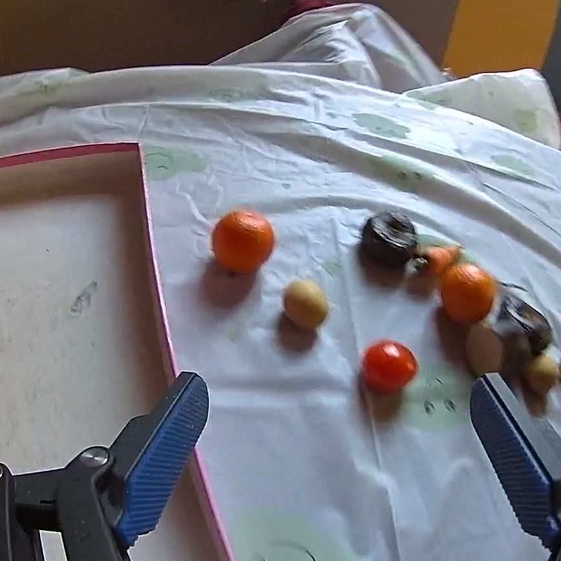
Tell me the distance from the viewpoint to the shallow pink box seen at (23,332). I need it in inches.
The camera is 6.6in from the shallow pink box seen at (23,332).
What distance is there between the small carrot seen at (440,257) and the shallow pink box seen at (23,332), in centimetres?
Roughly 27.5cm.
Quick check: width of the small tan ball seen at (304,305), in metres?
That'd be about 0.029m.
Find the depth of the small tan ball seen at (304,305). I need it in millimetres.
That's 221mm.
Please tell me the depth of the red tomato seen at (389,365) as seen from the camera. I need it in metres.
It's roughly 0.207m from the lens.
